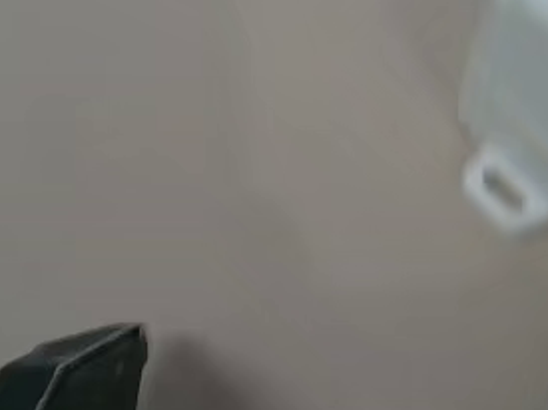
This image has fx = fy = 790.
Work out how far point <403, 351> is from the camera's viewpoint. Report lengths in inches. 4 in.
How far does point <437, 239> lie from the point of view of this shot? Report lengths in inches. 5 in.
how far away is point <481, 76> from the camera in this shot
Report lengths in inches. 5 in.
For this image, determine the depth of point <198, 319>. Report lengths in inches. 5 in.
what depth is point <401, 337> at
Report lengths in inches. 4 in.
